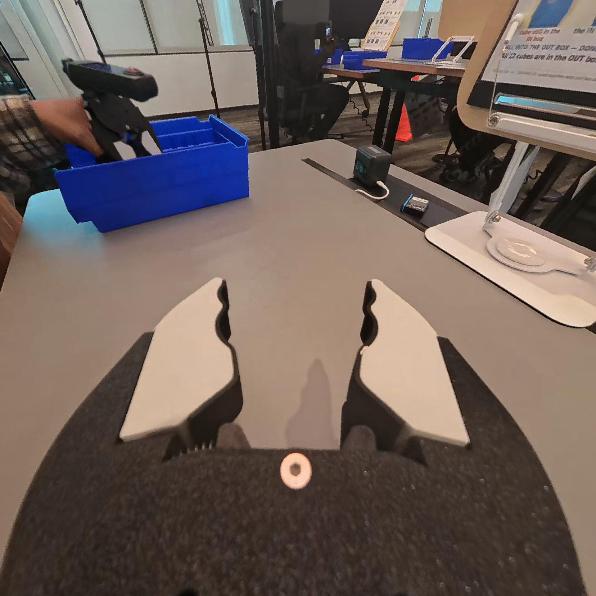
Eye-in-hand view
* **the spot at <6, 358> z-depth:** 26 cm
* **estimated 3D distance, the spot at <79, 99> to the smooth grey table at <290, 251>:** 37 cm
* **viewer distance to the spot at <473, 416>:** 6 cm
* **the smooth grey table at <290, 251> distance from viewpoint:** 38 cm
